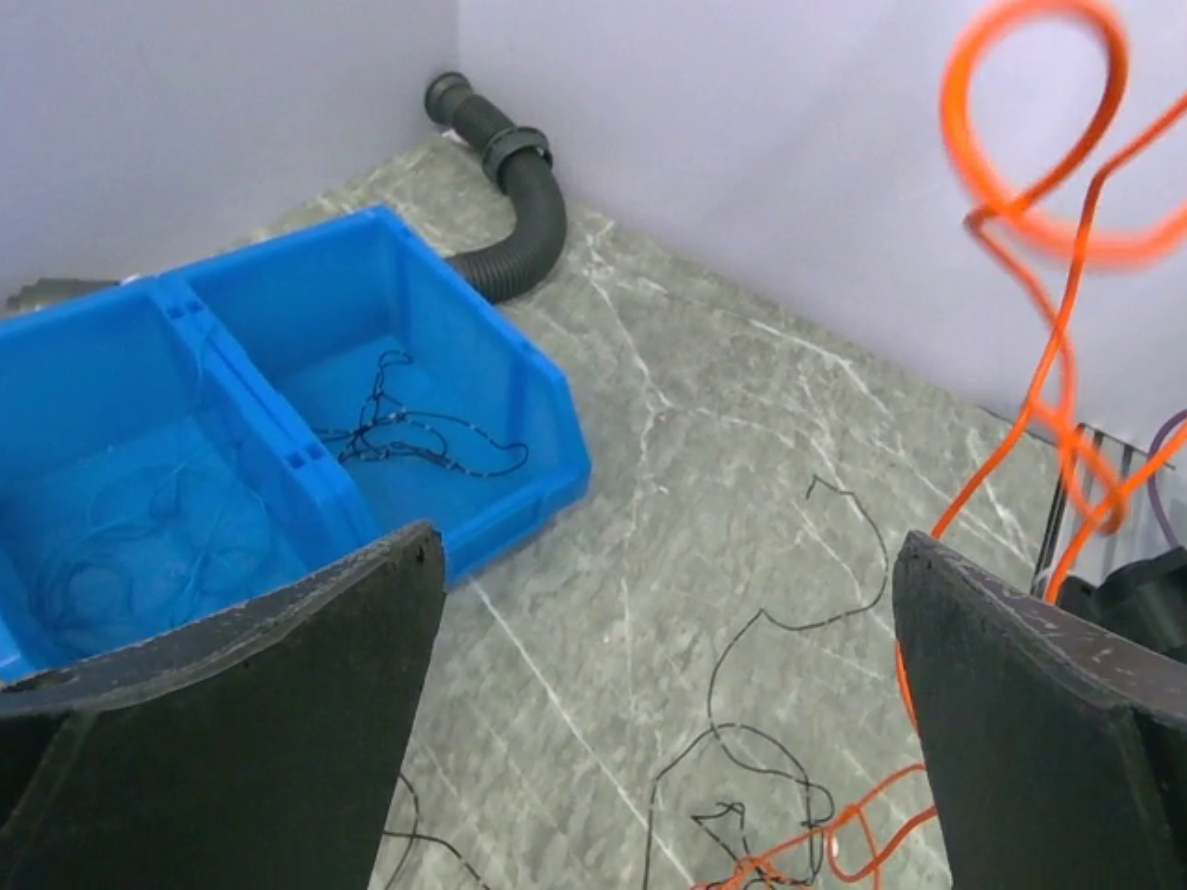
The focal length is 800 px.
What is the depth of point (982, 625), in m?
0.101
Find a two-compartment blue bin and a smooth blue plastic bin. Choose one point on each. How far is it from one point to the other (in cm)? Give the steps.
Two-compartment blue bin: pixel (160, 436), depth ≈ 53.0 cm
Smooth blue plastic bin: pixel (340, 297), depth ≈ 57.6 cm
Difference in the image plane ≈ 14.3 cm
Depth difference = 57.6 - 53.0 = 4.6 cm
Straight-line distance = √(difference in the image plane² + depth difference²) = √(14.3² + 4.6²) = 15.0 cm
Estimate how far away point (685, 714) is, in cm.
49.4
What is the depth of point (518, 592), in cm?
52.2
